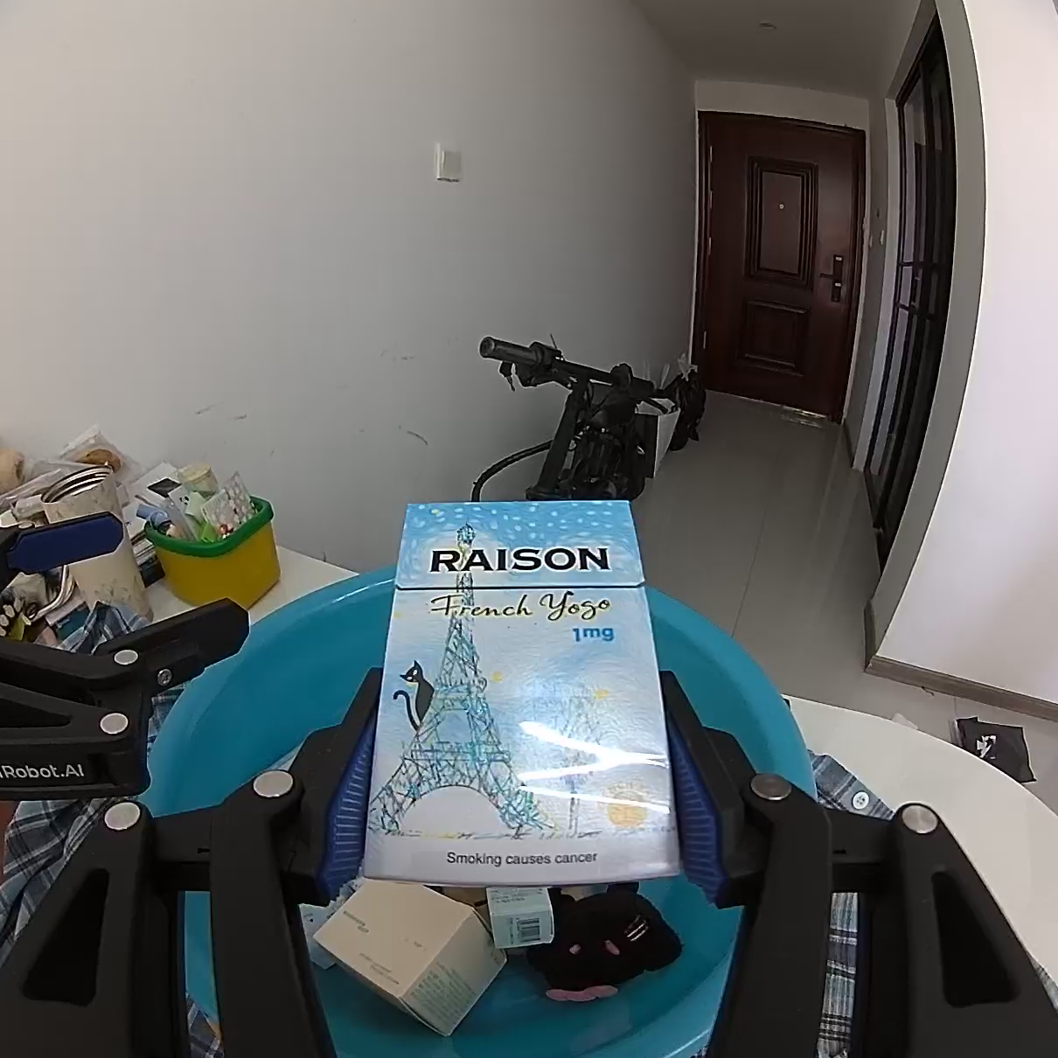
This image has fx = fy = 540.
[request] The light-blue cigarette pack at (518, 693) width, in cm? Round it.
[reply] 5 centimeters
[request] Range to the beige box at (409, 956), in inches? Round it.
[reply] 7 inches
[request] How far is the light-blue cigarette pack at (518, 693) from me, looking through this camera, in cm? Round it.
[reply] 10 centimeters
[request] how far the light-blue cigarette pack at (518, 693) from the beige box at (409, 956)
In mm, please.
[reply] 168 millimeters
